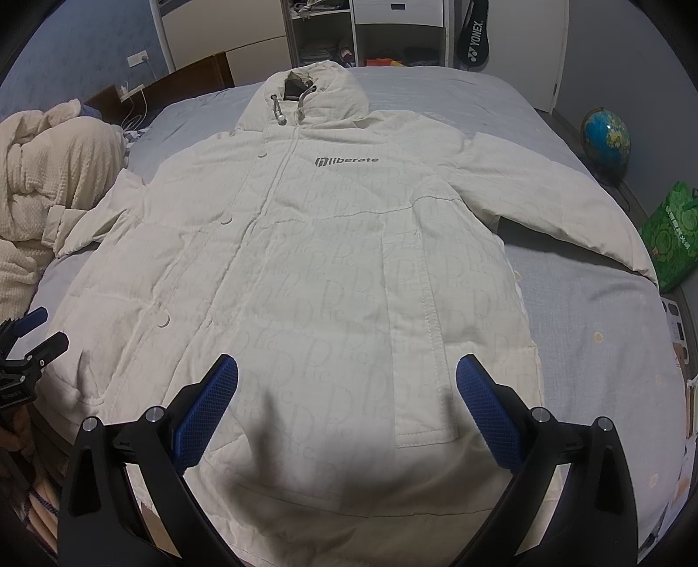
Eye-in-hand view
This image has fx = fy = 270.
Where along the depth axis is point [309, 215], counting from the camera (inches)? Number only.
11
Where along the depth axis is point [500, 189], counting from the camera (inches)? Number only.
10
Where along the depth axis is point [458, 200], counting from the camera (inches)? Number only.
10
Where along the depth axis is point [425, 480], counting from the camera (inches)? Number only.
5
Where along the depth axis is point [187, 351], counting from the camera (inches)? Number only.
7
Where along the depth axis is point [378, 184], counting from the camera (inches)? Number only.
11
